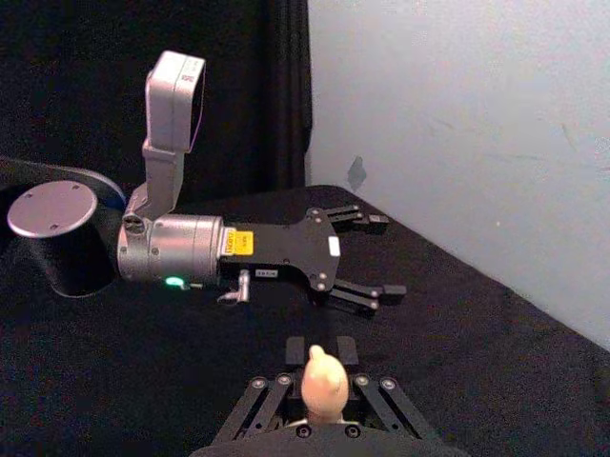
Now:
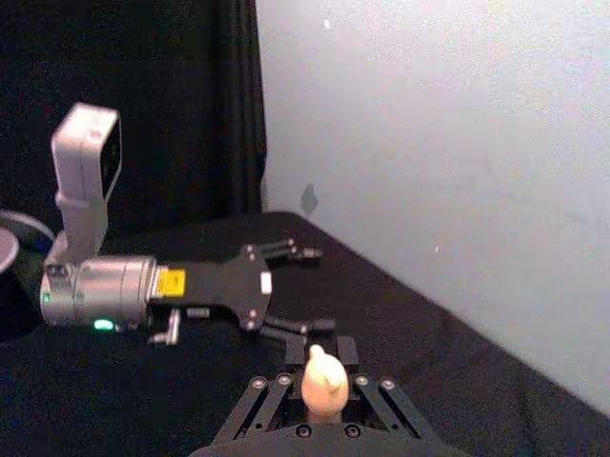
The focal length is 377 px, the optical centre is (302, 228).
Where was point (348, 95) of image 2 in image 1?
[405, 63]
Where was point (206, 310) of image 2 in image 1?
[274, 271]
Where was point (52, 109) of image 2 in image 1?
[108, 80]
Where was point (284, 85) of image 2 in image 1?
[334, 55]
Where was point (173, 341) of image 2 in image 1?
[244, 298]
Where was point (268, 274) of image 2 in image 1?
[335, 238]
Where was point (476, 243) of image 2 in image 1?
[543, 217]
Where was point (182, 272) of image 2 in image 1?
[250, 233]
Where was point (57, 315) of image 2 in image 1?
[133, 270]
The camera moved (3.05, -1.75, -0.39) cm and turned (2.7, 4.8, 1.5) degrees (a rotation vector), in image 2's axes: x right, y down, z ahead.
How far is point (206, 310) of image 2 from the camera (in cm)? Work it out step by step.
Match in image 1: (274, 271)
Lens distortion: small
With the camera's turn undone = (274, 271) rotated by (-2.7, -4.8, -1.5) degrees = (243, 291)
Parallax in x = 243 - 206 = 37 px
Pixels from centre = 243 - 302 = -59 px
Depth = (focal length × move right - pixels from centre × move ahead) / parallax = (377 × 3.05 - (-59) × (-0.39)) / 37 = (1149.85 - 23.01) / 37 = 1126.84 / 37 = 30.5 cm
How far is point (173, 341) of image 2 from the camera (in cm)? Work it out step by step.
Match in image 1: (244, 298)
Lens distortion: small
With the camera's turn undone = (244, 298) rotated by (-2.7, -4.8, -1.5) degrees = (213, 320)
Parallax in x = 213 - 173 = 40 px
Pixels from centre = 213 - 302 = -89 px
Depth = (focal length × move right - pixels from centre × move ahead) / parallax = (377 × 3.05 - (-89) × (-0.39)) / 40 = (1149.85 - 34.71) / 40 = 1115.14 / 40 = 27.9 cm
